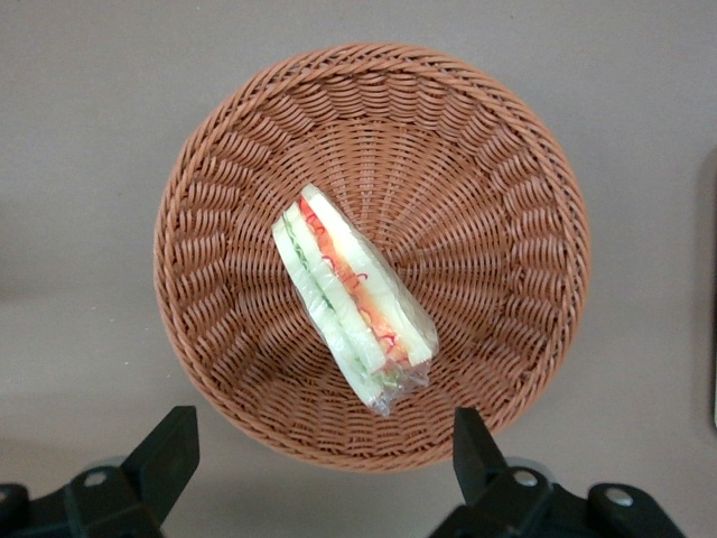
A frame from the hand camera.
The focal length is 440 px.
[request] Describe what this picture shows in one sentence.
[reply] A wrapped sandwich lies in a round woven basket on a plain surface, with two black gripper fingers at the bottom of the view.
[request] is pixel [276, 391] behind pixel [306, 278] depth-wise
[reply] yes
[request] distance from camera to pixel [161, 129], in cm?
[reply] approximately 32.7 cm
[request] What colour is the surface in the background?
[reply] Plain grey
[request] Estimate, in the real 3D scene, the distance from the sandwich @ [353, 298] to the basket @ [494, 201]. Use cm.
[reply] approximately 14.3 cm
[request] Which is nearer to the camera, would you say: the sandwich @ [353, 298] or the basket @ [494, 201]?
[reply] the sandwich
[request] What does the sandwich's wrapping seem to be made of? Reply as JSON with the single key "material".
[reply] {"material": "clear plastic"}
